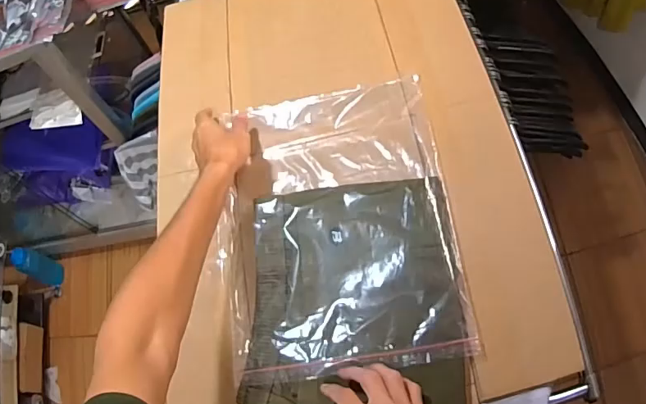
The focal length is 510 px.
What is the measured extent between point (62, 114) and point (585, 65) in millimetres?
1705

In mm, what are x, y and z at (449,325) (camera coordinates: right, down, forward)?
(139, 141, 540)

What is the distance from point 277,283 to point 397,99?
0.978ft

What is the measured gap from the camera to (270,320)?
0.586 m

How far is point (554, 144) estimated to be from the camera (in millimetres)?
886

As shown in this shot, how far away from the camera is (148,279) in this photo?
1.433ft

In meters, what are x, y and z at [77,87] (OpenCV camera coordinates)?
(-0.535, -0.234, 0.977)

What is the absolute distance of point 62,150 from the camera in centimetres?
139.1

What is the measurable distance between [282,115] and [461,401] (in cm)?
45.3

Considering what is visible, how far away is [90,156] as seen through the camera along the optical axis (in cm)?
140.4

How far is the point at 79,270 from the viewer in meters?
1.811

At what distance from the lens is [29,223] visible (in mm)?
1743

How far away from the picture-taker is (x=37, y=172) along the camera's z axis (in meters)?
1.409

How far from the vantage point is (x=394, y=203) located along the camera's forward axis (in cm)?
60.2

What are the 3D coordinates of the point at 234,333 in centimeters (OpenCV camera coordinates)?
(-10.7, 16.2, 59.7)

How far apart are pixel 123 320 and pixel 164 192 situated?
1.111 feet
